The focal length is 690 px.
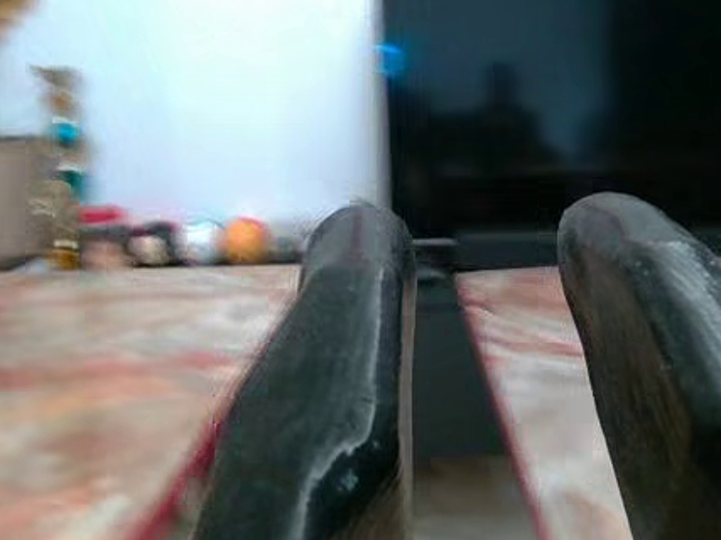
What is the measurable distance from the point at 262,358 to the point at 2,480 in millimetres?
475

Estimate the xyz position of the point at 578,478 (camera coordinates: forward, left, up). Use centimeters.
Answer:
(42.4, -13.8, -13.3)

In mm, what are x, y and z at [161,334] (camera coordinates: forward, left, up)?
(763, 215, -69)

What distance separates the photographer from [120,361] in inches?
26.62

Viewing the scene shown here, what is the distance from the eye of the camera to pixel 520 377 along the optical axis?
1.919 feet

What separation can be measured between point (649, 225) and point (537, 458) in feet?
1.334

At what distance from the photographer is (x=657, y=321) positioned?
65 millimetres

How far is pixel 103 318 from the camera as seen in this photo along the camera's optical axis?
2.729 ft

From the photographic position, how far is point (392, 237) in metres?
0.090

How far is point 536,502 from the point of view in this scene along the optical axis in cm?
40.6

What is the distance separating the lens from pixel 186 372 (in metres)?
0.640

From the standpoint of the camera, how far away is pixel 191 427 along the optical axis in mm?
534

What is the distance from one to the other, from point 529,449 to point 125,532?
0.260 meters

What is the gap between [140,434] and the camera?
0.527 meters

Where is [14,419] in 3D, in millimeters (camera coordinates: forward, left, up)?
(565, 271, -117)
